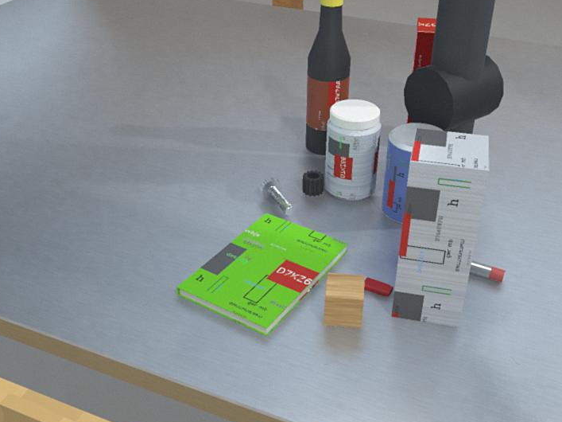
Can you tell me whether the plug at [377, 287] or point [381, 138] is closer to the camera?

the plug at [377, 287]

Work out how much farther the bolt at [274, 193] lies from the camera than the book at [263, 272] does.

12 cm

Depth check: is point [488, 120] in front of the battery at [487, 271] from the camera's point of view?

no

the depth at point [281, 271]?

78 cm

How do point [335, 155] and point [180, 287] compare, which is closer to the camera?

point [180, 287]

